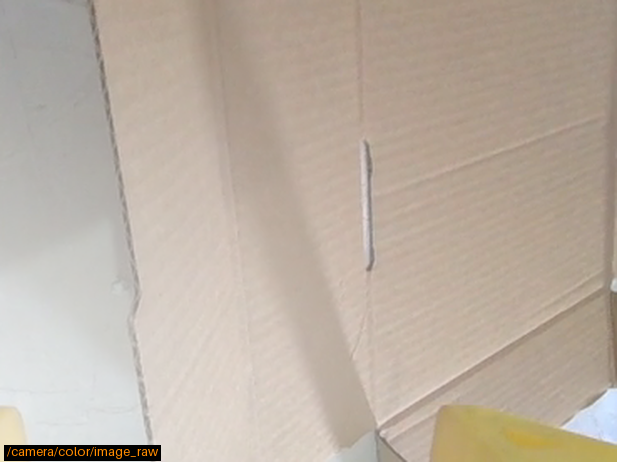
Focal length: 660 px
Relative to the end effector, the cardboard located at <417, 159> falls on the right.
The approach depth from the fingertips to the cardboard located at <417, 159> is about 11.3 cm.
